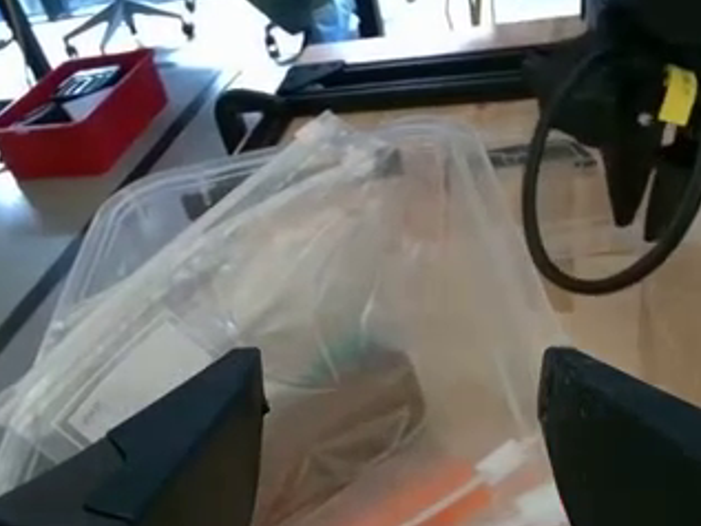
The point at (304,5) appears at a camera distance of 259.7 cm.
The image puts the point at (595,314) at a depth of 43.5 cm.
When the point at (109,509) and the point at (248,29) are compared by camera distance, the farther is the point at (248,29).
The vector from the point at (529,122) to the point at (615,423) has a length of 58.8 cm.
